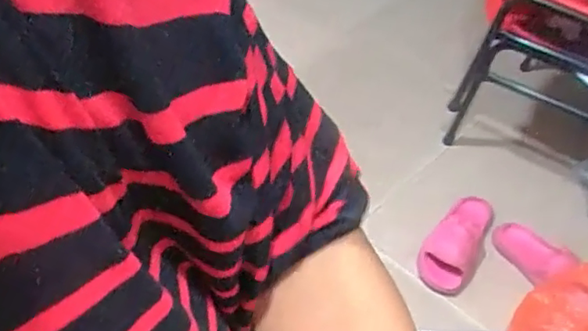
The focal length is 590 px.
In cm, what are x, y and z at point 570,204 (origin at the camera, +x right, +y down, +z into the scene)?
(59.5, 8.4, 127.0)

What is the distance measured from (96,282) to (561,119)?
1.280 meters

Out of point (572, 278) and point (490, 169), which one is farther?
point (490, 169)

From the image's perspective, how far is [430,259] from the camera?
1118mm

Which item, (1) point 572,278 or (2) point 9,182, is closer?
(2) point 9,182

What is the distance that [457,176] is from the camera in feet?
4.516

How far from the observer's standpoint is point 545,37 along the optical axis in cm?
115.1

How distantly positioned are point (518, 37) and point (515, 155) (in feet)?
0.974

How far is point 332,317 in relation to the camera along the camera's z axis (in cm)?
27.6

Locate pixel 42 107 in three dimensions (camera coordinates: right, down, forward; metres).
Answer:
(-0.061, -0.014, 0.143)

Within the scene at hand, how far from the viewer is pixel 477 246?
1.097 metres

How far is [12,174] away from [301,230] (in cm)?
14.7

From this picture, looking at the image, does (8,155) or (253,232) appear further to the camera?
(253,232)

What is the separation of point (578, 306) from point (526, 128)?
19.64 inches

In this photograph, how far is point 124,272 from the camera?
0.562ft

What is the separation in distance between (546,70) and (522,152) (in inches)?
15.34

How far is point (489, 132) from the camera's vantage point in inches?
56.10

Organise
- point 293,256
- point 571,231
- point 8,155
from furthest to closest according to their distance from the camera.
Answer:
point 571,231 > point 293,256 > point 8,155

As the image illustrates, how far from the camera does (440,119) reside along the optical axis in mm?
1327

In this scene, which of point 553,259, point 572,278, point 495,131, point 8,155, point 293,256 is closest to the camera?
point 8,155

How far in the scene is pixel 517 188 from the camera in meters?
1.317

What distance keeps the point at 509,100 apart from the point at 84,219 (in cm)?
130.9

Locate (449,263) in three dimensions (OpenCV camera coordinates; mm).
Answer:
(293, 184, 1110)
